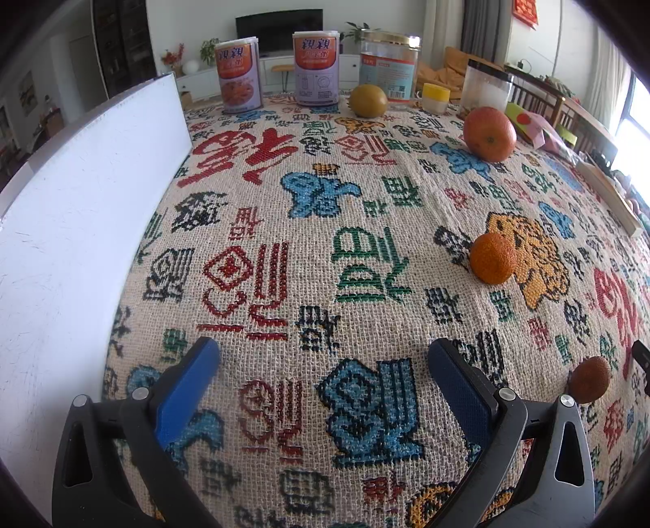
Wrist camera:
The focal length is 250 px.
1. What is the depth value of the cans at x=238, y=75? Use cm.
roughly 26.4 centimeters
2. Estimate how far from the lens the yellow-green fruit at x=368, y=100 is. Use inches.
roughly 10.3 inches
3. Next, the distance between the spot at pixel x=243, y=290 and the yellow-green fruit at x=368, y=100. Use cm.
roughly 27.8 centimeters
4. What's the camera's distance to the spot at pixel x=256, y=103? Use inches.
roughly 12.4 inches
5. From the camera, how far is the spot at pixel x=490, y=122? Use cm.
roughly 19.3 centimeters
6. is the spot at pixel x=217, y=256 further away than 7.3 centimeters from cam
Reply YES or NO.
YES
